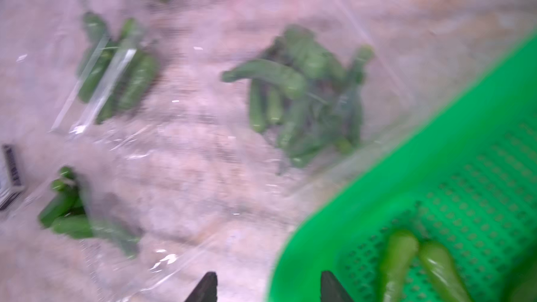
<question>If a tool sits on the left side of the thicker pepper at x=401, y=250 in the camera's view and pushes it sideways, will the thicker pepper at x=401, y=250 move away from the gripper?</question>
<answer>yes</answer>
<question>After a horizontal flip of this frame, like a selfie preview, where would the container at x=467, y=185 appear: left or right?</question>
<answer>left</answer>
